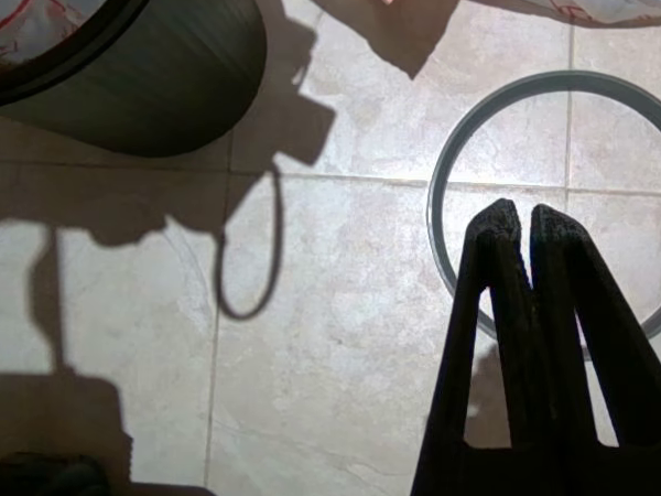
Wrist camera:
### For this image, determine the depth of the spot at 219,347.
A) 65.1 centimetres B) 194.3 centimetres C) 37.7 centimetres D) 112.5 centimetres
A)

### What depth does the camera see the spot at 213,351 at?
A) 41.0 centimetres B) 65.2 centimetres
B)

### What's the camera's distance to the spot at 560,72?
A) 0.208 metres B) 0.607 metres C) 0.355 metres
B)

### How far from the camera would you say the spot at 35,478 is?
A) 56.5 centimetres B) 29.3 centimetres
A)

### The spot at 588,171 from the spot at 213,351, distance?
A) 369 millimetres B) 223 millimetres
A)

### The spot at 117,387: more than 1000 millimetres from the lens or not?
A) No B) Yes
A)

